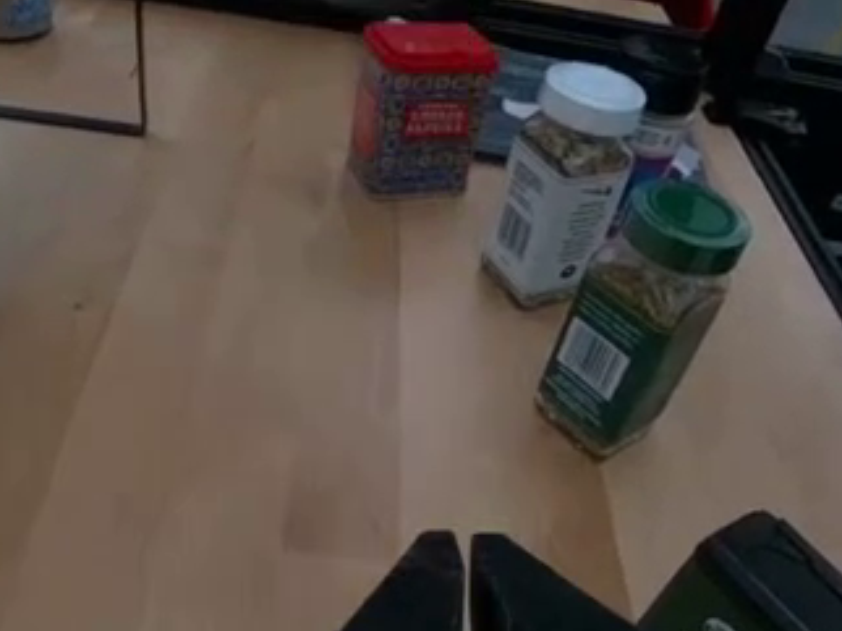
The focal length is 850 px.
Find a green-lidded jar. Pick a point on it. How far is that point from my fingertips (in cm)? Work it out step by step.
Where the fingertips would meet: pixel (469, 574), depth ≈ 11.0 cm
Green-lidded jar: pixel (660, 273), depth ≈ 30.0 cm
Forward = object depth − fingertip depth = 30.0 − 11.0 = 19.0 cm
Right of the fingertips ≈ 8.5 cm
Down from the fingertips ≈ -7.3 cm
Distance = √(forward² + right² + down²) = √(19.0² + 8.5² + (-7.3)²) = 22.1 cm
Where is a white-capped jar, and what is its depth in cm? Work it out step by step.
Pixel: (568, 161)
Edge pixels: (525, 306), (599, 66)
Span in pixels = √((599 − 525)² + (306 − 66)²) = 251 px
Real span ≈ 11.3 cm
Distance from the camera = focal length × real span / span in pixels = 850 × 11.3 / 251 = 38.3 cm
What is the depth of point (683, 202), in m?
0.301
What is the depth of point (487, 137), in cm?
53.6
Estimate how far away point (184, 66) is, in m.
0.549
